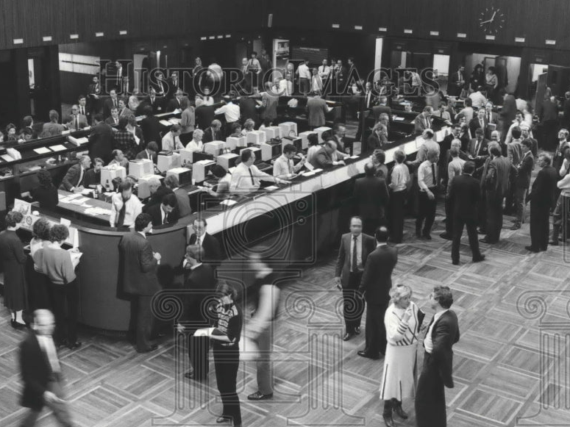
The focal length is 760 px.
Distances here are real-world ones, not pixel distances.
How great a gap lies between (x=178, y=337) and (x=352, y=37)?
1577 centimetres

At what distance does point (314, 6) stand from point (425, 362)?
1693 cm

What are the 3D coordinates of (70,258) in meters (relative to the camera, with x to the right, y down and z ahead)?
(-2.12, 0.44, 7.42)

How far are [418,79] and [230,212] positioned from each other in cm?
1205

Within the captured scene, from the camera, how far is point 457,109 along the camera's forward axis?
16.4 metres

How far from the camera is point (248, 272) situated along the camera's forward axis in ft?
29.9

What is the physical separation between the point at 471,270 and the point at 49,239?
563cm

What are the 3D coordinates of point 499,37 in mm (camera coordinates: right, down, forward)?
(5279, -4358, 18782)

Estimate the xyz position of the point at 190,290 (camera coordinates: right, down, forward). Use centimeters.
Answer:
(-88, 71, 697)

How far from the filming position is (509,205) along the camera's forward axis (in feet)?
41.3

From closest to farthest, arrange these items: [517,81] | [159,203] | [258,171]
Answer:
1. [159,203]
2. [258,171]
3. [517,81]

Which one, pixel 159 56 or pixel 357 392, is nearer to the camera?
pixel 357 392

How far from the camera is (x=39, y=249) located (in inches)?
291

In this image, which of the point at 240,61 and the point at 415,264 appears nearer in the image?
the point at 415,264

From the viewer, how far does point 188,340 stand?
7.39 meters

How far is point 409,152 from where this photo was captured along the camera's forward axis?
12193 millimetres

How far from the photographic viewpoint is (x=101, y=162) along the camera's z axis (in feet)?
34.4

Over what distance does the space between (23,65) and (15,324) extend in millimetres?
10439

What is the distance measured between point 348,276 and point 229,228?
5.26 feet

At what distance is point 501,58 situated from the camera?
19929 mm

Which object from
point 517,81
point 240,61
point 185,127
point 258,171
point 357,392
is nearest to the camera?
point 357,392

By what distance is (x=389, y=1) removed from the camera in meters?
20.3

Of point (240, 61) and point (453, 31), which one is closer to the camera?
point (453, 31)
